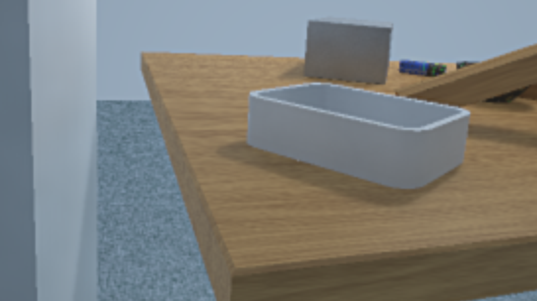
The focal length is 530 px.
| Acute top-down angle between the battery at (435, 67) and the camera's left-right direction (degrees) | 26 |
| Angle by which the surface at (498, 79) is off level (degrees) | 89 |
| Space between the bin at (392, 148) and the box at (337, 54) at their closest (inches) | 10.0 |
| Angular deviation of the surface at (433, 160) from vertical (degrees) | 0 |
